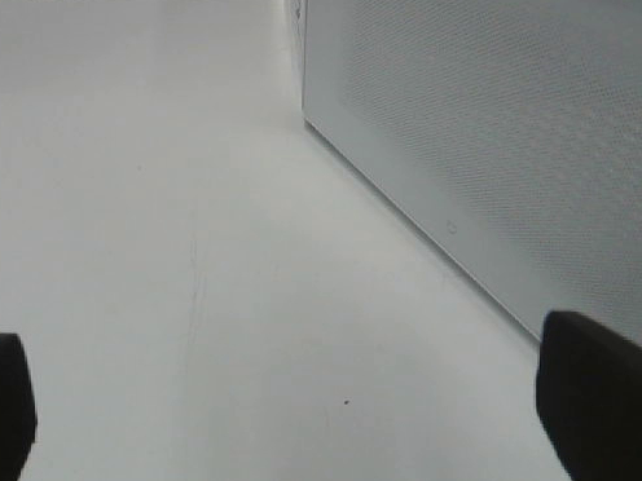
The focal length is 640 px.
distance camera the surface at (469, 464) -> It's about 375 mm away.
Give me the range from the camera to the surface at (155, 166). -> Its depth is about 510 mm.
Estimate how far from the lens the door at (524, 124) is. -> Roughly 333 mm.
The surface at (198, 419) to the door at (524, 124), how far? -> Around 248 mm.
